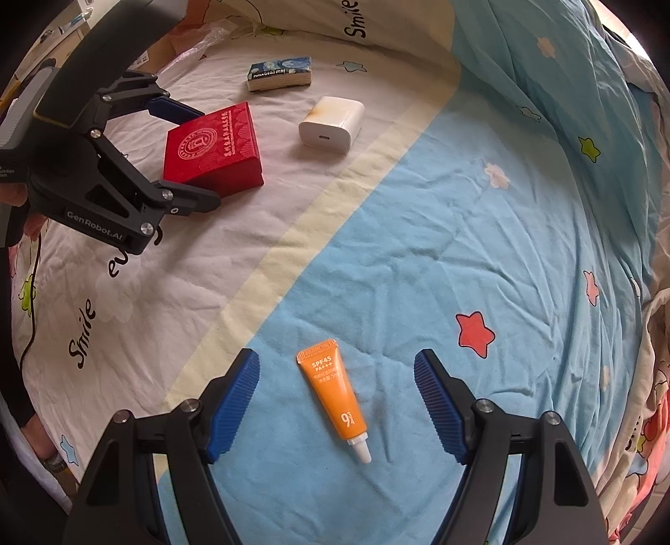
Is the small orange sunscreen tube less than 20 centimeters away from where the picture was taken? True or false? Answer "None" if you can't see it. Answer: true
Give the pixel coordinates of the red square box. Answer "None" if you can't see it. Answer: x=212, y=149
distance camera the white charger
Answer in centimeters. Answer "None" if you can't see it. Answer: 15.9 centimeters
